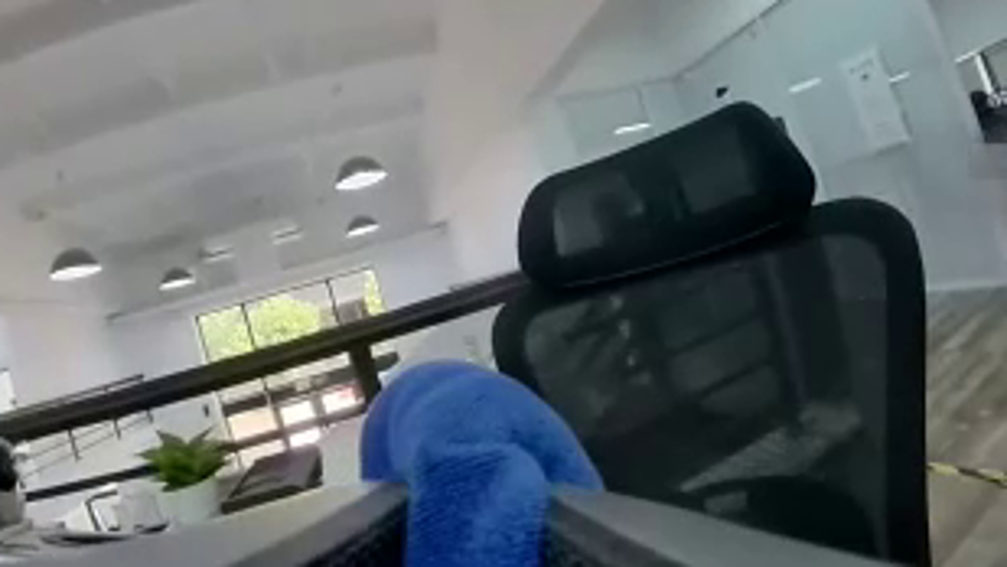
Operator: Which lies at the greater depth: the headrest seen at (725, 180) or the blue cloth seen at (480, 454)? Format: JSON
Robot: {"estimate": "headrest"}
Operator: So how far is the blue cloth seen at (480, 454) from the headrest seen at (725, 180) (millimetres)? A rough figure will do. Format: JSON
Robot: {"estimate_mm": 539}
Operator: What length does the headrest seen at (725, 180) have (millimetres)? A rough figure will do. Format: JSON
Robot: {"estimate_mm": 344}
